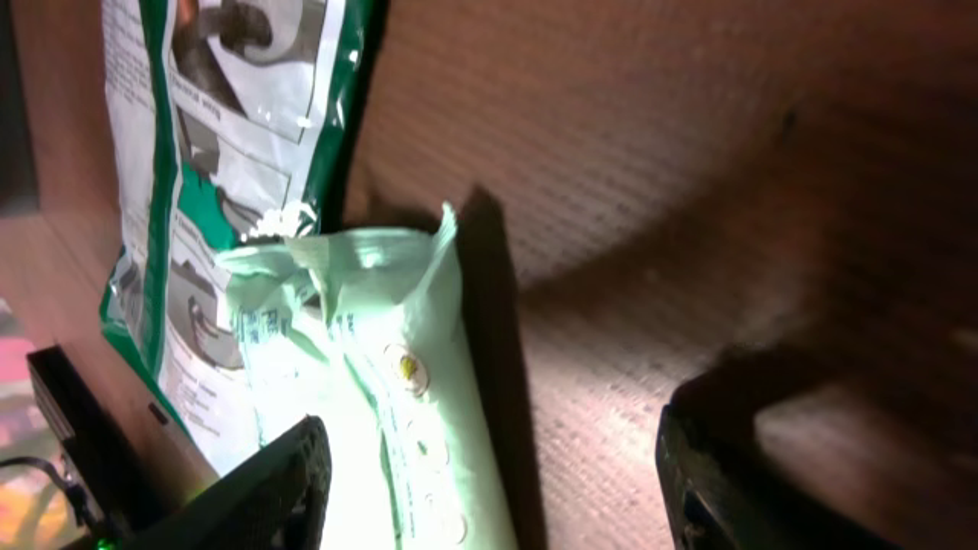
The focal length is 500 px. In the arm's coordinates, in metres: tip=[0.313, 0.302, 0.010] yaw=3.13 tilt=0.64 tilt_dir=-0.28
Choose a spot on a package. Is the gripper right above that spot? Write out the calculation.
Package: pixel (233, 71)
Spot straight below the gripper: (542, 405)
Gap right in the picture ≈ -0.088 m
Gap up in the picture ≈ 0.075 m
Picture right, in the arm's axes = (cos(yaw), sin(yaw)) = (cos(3.13), sin(3.13)) = (-1.000, 0.012)
Picture up, in the arm's axes = (-sin(yaw), cos(yaw)) = (-0.012, -1.000)
Move = gap right * picture right + gap up * picture up = -0.088 * (-1.000, 0.012) + 0.075 * (-0.012, -1.000) = (0.087, -0.076) m
Target = tip + move = (0.313, 0.302) + (0.087, -0.076) = (0.400, 0.226) m
Length of the move = sqrt(0.087^2 + (-0.076)^2) = 0.116 m
Lined up (within 0.02 m)? 0.116 >= 0.02, so no
